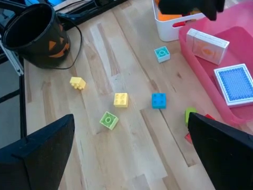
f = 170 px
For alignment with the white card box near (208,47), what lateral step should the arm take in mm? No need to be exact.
Right by 194 millimetres.
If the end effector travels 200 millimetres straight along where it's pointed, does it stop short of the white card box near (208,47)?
Yes.
